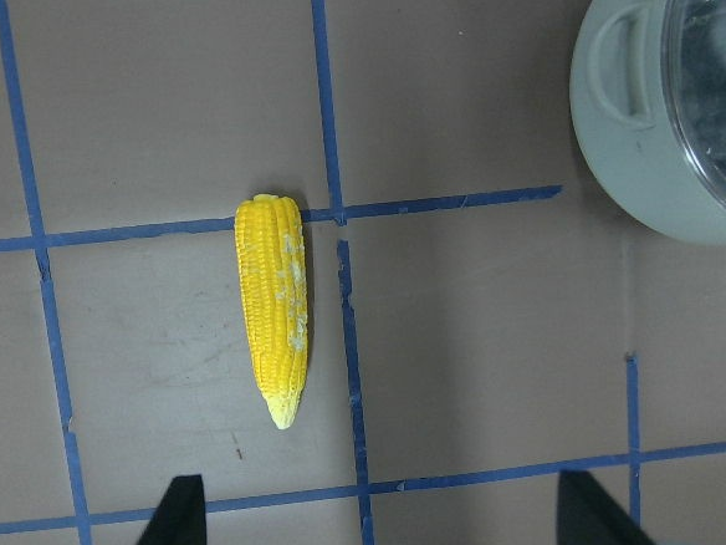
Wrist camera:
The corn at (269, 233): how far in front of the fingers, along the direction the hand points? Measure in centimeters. 27.8 centimetres.
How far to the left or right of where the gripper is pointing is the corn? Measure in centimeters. Left: 5.9 centimetres.
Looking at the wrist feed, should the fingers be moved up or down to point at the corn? Up.
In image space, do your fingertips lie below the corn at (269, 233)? Yes.
